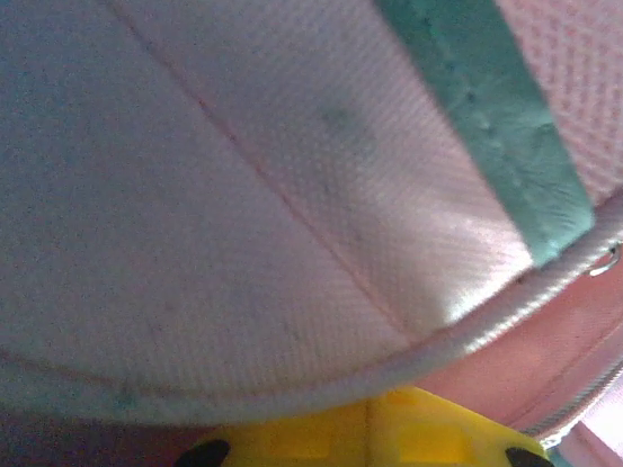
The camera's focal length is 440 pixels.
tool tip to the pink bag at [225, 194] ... 6 centimetres
